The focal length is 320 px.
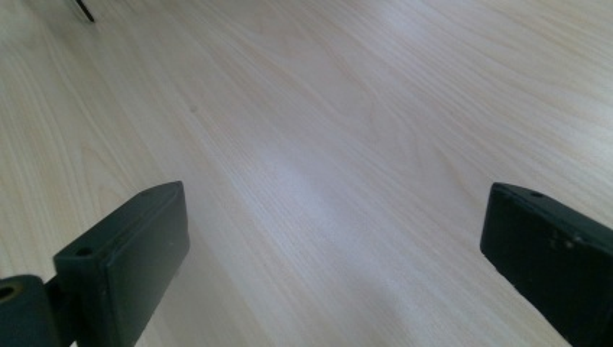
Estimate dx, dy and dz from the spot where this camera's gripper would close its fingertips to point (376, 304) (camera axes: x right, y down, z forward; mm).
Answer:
(29, 63, 54)

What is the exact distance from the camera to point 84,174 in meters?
0.215

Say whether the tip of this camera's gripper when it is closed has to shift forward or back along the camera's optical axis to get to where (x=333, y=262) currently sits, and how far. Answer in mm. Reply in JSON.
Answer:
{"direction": "forward", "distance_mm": 65}

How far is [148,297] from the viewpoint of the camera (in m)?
0.073

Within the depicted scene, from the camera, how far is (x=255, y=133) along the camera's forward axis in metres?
0.222

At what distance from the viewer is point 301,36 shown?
0.266 metres

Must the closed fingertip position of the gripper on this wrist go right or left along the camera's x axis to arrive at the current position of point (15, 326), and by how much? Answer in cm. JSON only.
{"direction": "left", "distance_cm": 5.4}

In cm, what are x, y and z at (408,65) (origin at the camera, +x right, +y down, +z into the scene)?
(7.9, -8.3, 24.3)

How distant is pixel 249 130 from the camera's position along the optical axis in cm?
22.4

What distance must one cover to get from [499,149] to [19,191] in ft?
1.059

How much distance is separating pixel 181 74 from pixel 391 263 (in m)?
0.214

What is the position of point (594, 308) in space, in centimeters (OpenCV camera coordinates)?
(5.8, 2.7, 6.2)

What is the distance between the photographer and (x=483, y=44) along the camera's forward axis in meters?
0.249

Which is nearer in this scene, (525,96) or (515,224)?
(515,224)

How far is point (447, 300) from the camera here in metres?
0.165

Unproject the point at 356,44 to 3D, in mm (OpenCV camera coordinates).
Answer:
(41, -106, 258)

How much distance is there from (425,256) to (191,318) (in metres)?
0.133

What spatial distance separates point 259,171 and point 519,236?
0.508 ft

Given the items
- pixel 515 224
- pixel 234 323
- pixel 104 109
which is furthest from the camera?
pixel 104 109

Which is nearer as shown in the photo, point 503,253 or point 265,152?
point 503,253

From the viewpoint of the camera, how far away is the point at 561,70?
0.758 feet

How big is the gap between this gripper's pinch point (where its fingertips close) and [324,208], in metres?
0.082

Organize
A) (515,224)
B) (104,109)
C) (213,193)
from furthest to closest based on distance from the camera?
(104,109), (213,193), (515,224)

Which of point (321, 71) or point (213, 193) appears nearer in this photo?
point (213, 193)

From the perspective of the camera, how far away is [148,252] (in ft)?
0.238

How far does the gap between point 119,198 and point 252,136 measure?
0.316 feet
